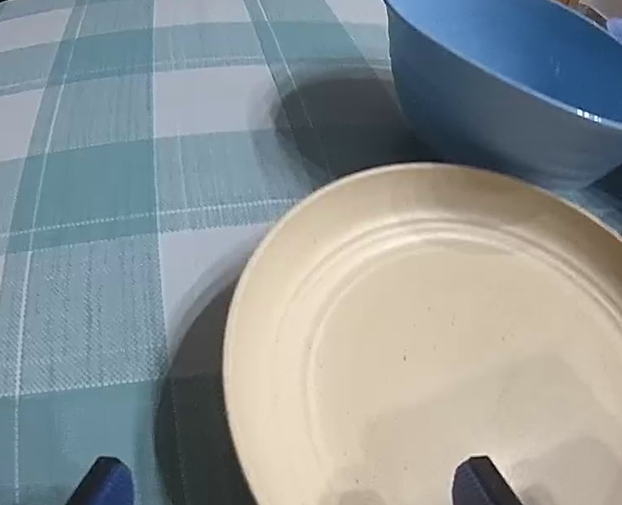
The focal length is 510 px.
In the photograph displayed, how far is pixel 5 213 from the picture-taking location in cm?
22.0

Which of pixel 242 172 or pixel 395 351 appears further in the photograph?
pixel 242 172

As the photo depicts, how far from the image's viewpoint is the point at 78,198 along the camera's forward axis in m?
0.231

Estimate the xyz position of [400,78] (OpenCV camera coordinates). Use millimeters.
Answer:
(44, -88, 242)

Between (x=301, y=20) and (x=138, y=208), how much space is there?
0.244 metres

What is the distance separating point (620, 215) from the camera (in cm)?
28.5

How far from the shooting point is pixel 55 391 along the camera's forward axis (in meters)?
0.166

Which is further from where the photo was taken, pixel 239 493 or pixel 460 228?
pixel 460 228

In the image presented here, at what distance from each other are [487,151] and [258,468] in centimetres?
16.4

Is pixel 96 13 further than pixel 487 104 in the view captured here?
Yes

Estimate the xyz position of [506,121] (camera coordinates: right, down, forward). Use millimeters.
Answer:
(80, -56, 196)

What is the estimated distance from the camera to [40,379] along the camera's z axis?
168 mm

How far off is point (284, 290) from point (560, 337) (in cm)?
12.7

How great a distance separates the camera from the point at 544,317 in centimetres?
21.3

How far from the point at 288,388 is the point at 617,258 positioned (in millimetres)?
163

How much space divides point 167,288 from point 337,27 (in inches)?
11.06

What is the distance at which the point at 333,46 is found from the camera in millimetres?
362

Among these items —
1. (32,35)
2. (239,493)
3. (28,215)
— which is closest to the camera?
(239,493)

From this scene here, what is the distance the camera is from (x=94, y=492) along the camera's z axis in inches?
3.41

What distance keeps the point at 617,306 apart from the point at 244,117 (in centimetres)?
22.2

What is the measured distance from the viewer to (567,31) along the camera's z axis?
282 millimetres

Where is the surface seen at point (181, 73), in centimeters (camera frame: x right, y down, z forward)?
(-8.3, -11.9, 31.4)

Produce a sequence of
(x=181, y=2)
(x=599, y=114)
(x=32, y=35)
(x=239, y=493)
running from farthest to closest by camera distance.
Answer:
(x=181, y=2), (x=32, y=35), (x=599, y=114), (x=239, y=493)
